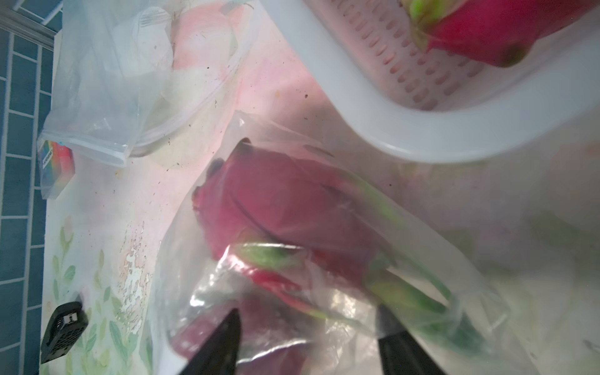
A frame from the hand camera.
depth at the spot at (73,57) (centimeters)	43.1
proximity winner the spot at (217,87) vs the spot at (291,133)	spot at (291,133)
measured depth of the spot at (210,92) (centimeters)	25.6
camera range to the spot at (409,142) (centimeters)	6.4
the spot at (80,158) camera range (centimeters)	38.9
